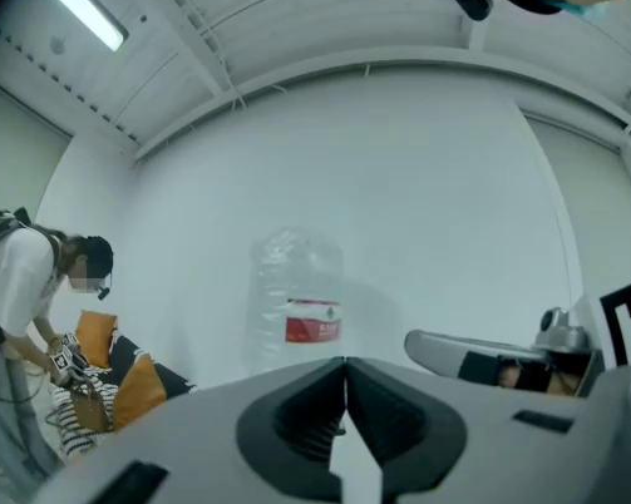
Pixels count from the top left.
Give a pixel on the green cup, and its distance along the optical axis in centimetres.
The camera can't see the green cup from here.
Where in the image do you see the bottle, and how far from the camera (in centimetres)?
299,309, 42 cm
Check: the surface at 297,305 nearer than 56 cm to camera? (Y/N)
Y
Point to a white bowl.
The camera can't see the white bowl from here.
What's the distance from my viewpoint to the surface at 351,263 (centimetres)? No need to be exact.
70 cm
